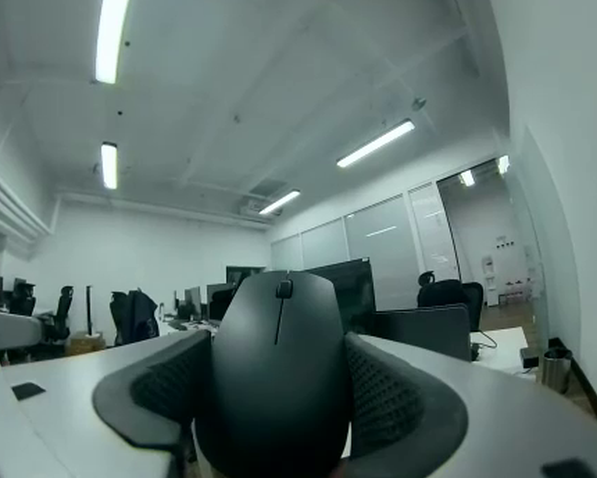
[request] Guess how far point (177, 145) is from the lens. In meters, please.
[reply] 3.45 m
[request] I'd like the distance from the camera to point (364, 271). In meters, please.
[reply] 0.87 m
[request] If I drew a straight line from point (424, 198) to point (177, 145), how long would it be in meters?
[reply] 4.65 m
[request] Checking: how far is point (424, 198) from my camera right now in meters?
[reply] 3.37 m
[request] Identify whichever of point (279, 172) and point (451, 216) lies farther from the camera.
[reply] point (279, 172)
